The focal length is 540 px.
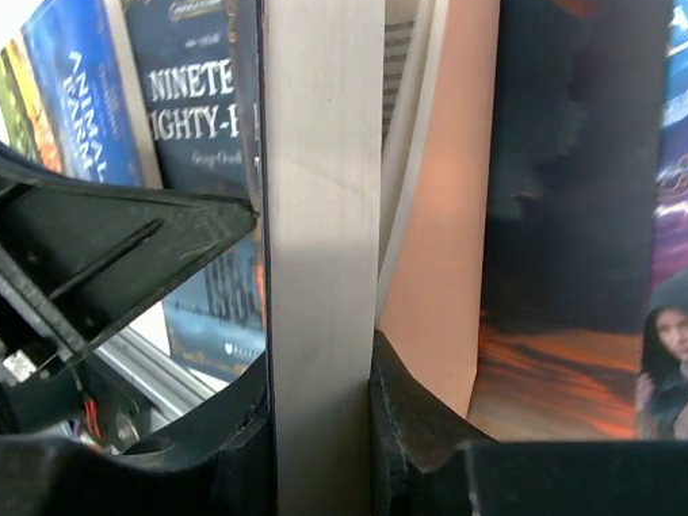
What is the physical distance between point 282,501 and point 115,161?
25.0 centimetres

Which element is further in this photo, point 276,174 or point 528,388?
point 528,388

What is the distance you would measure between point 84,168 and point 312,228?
0.926 ft

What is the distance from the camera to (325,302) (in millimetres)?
97

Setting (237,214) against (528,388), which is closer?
(528,388)

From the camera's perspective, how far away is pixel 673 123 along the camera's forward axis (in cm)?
12.9

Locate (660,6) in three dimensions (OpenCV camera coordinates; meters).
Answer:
(0.074, -0.059, 0.125)

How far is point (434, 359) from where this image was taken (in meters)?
0.174

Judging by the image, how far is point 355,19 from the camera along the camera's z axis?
0.090 m

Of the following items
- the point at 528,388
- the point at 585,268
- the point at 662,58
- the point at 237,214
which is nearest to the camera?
the point at 662,58

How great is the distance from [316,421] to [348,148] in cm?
5.0

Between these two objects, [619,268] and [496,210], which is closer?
[619,268]

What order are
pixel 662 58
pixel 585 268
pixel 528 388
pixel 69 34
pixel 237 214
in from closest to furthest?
pixel 662 58, pixel 585 268, pixel 528 388, pixel 237 214, pixel 69 34

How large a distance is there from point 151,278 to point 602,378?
158mm

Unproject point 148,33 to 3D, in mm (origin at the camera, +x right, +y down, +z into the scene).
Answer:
(-93, -106, 257)

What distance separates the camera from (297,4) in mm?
85

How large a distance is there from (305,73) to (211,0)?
0.162 metres

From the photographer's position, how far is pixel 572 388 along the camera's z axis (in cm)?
16.3

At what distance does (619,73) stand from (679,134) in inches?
0.83

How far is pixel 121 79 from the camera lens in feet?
0.882

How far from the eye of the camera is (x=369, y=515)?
10.7 centimetres

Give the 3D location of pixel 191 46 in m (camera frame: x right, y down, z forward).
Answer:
(-0.067, -0.093, 0.238)

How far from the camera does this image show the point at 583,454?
3.3cm
